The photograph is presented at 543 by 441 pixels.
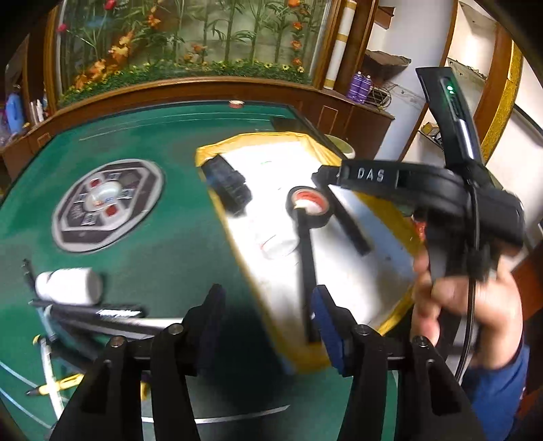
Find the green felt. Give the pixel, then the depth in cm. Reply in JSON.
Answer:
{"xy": [163, 142], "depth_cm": 33.5}

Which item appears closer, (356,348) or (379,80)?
(356,348)

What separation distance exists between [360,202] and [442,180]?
201 mm

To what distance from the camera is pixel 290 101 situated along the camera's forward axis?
1136mm

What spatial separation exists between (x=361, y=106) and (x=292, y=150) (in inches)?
46.53

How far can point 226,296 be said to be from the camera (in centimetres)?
17.9

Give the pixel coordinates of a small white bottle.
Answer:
(70, 285)

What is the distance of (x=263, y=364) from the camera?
0.14 m

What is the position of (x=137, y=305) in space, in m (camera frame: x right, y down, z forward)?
(-0.119, 0.065, 0.154)

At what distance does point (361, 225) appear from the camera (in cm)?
25.6

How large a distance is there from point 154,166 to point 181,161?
0.04 m

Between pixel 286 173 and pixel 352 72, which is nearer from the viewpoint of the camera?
pixel 286 173

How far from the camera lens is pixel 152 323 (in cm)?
14.1

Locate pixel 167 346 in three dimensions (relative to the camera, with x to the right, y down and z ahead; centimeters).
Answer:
(-3.8, 4.2, 6.3)

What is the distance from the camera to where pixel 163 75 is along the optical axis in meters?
0.84

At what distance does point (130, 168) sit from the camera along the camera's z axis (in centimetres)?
27.2

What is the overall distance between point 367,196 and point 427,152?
3.639ft

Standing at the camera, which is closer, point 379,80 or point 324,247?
point 324,247

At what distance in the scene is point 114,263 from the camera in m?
0.17
